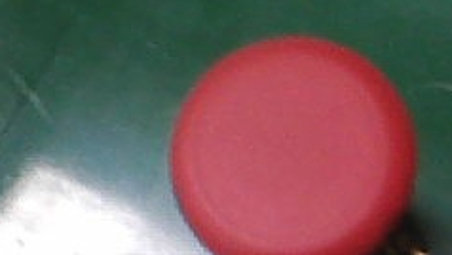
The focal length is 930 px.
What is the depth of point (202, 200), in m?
0.14
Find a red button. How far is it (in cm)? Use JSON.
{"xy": [293, 158], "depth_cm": 14.5}
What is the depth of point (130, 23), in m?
0.23
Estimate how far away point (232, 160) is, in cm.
14.6
